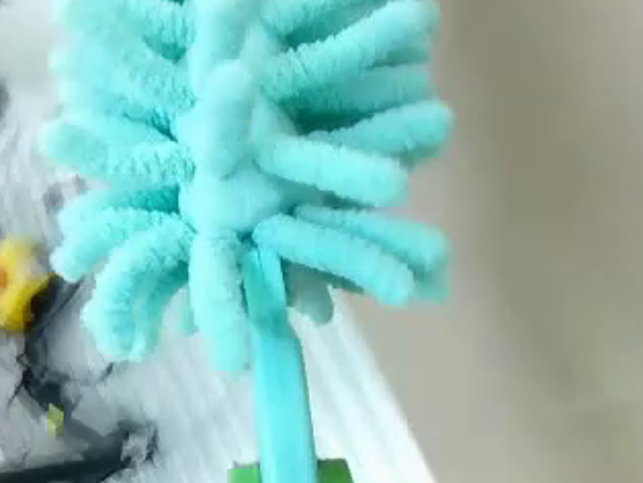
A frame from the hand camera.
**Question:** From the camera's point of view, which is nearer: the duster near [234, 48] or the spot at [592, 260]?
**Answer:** duster near [234, 48]

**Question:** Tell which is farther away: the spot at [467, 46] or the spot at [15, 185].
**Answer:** spot at [15, 185]

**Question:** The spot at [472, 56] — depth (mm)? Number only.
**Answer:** 382

